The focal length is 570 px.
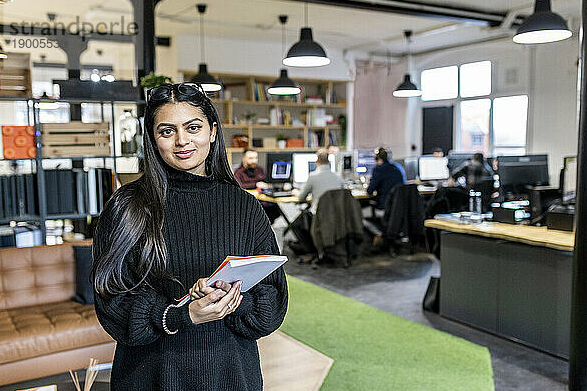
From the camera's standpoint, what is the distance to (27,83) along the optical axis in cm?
409

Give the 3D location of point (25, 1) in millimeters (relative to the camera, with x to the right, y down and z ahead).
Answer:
(-3218, -2330, 6800)

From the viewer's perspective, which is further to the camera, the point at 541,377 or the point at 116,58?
the point at 116,58

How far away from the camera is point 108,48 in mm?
10359

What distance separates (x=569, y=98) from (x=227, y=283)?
812 centimetres

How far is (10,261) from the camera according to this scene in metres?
3.68

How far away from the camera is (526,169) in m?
5.85

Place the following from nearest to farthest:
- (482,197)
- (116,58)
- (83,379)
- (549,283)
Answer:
(83,379), (549,283), (482,197), (116,58)

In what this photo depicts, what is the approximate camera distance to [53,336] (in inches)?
128

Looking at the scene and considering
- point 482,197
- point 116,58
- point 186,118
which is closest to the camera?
point 186,118

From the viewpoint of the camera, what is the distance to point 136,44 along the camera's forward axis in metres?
5.15

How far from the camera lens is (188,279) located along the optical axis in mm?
1445

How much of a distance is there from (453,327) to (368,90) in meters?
7.36

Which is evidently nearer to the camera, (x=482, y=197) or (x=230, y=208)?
(x=230, y=208)

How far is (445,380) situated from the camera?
342cm

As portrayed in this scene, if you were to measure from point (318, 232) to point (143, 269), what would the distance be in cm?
501

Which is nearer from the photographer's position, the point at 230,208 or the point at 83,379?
the point at 230,208

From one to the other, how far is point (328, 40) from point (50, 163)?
5.03 m

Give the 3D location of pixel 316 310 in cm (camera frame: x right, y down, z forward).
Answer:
(20, 100, 492)

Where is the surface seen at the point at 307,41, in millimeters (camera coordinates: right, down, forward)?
(146, -1605, 5904)

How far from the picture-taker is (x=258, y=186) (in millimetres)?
7711

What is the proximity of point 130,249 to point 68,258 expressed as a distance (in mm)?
2710

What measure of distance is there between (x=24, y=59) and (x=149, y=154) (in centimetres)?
321
